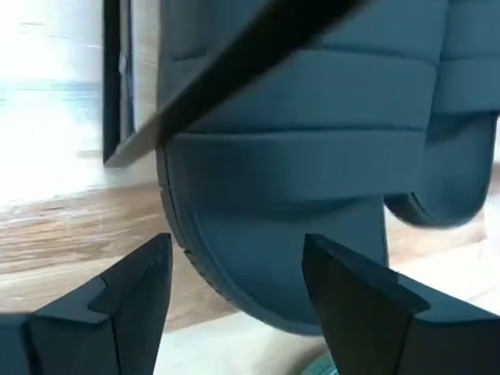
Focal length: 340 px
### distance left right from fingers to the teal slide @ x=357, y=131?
right 0.038 m

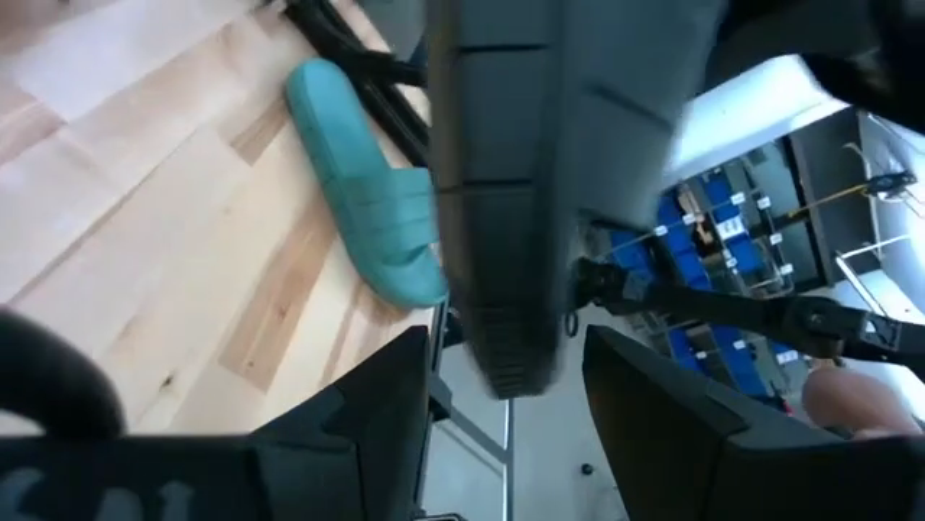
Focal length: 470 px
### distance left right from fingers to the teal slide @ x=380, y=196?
left 0.088 m

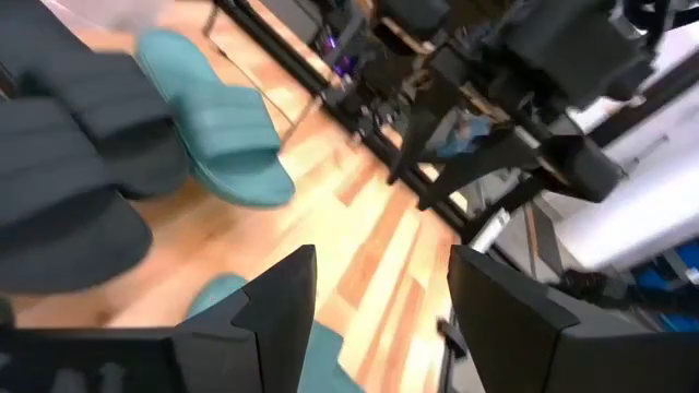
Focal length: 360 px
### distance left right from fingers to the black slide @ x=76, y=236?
left 0.195 m

